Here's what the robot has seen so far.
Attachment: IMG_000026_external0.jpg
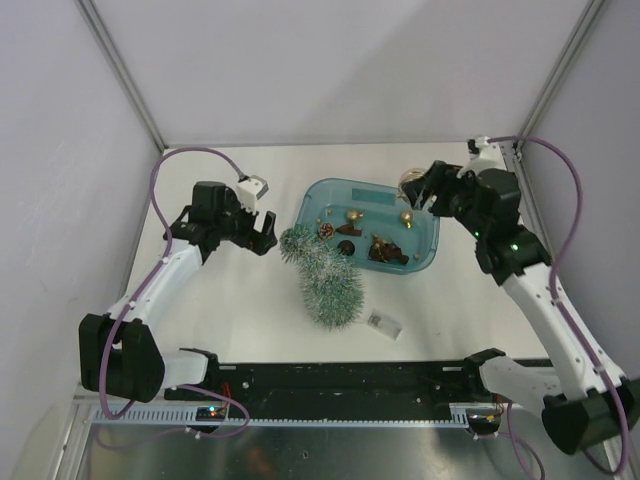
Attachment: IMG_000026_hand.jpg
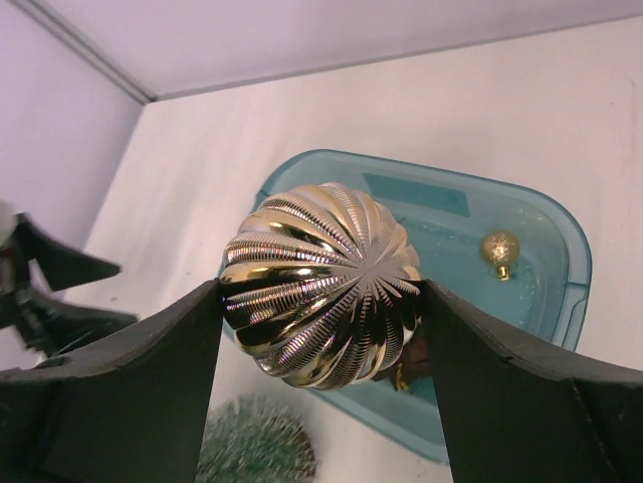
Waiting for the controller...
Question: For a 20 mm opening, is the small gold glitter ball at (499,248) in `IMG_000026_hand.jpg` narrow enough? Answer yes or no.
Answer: no

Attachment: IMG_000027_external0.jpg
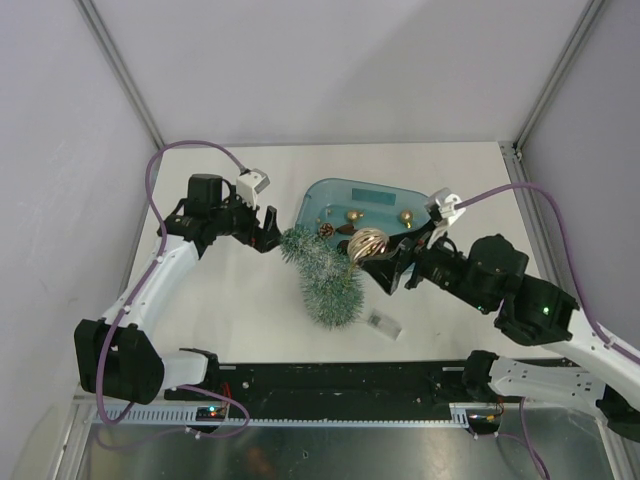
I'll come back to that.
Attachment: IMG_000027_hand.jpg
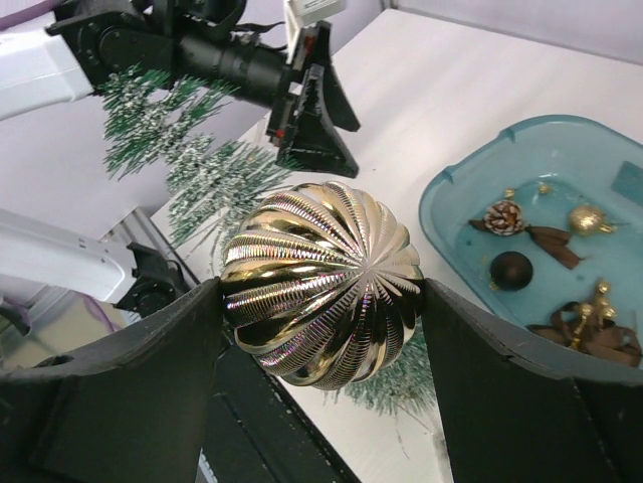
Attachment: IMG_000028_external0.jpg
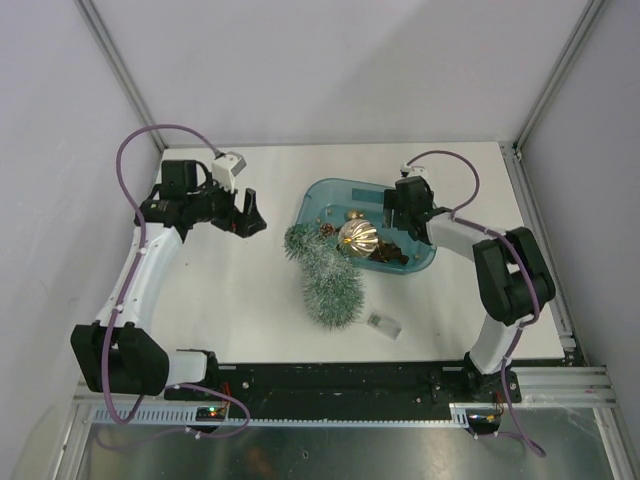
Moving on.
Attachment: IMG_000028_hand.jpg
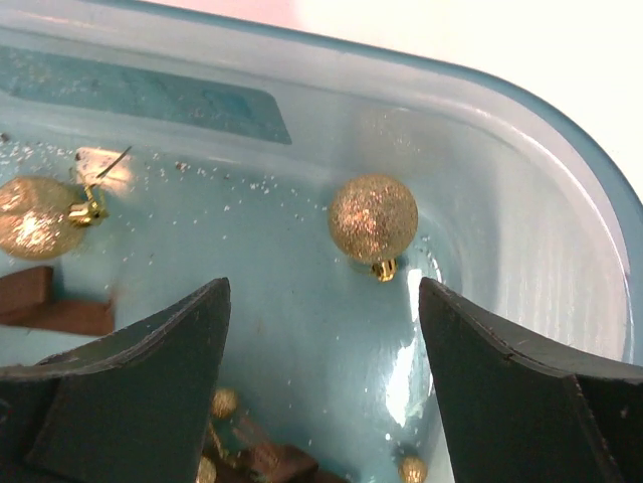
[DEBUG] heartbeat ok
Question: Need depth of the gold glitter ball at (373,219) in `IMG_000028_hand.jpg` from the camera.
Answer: The depth is 156 mm.

